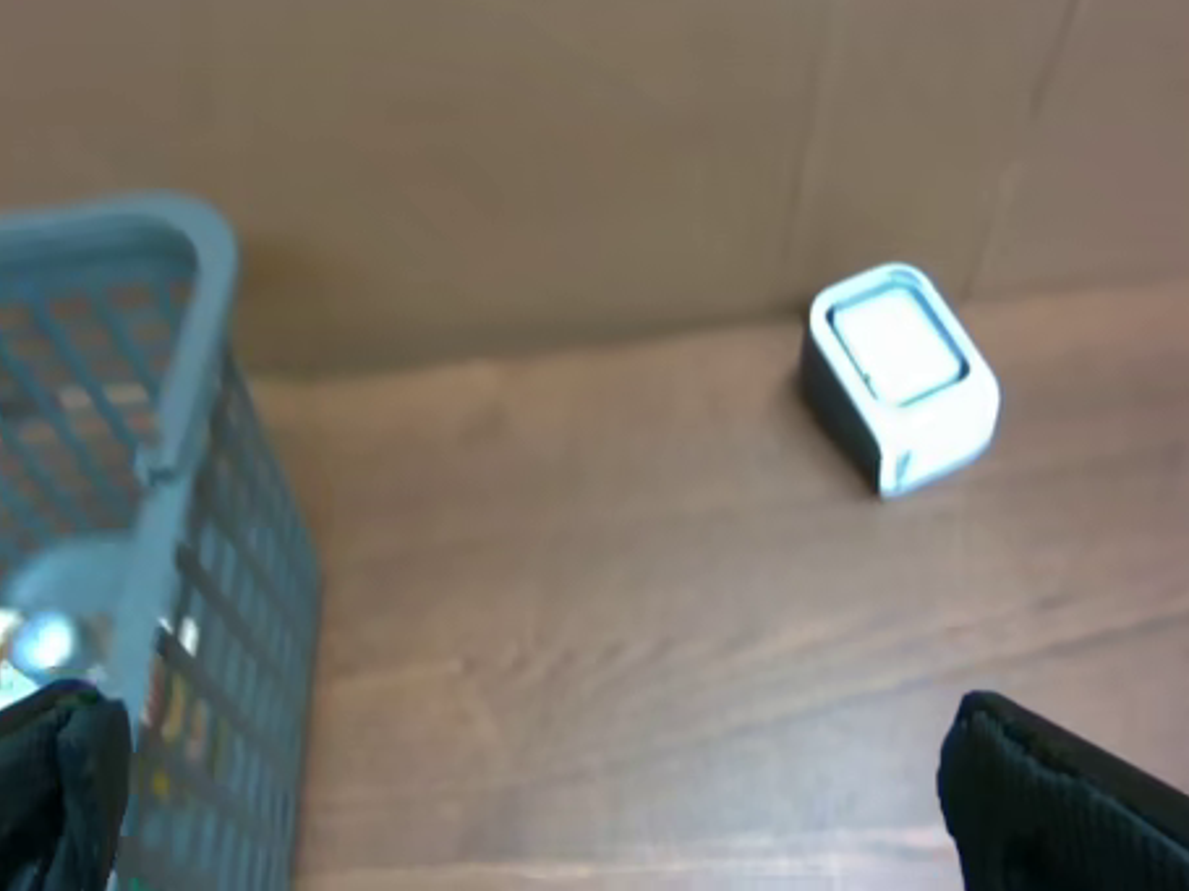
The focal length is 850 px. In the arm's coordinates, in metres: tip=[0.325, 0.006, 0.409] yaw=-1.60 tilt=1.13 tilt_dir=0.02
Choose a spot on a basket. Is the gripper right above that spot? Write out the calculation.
Basket: at (176, 249)
Going straight down, the gripper lands: below the image
Error right in the image ≈ -0.180 m
Error up in the image ≈ 0.287 m
Image right, in the arm's axes = (cos(yaw), sin(yaw)) = (cos(-1.60), sin(-1.60)) = (-0.029, -1.000)
Image up, in the arm's axes = (-sin(yaw), cos(yaw)) = (1.000, -0.029)
Move = error right × image right + error up × image up = -0.180 × (-0.029, -1.000) + 0.287 × (1.000, -0.029) = (0.292, 0.172) m
Goal = tip + move = (0.325, 0.006) + (0.292, 0.172) = (0.617, 0.178) m
Length of the move = √(0.292² + 0.172²) = 0.339 m
Lined up (within 0.02 m)? 0.339 ≥ 0.02, so no
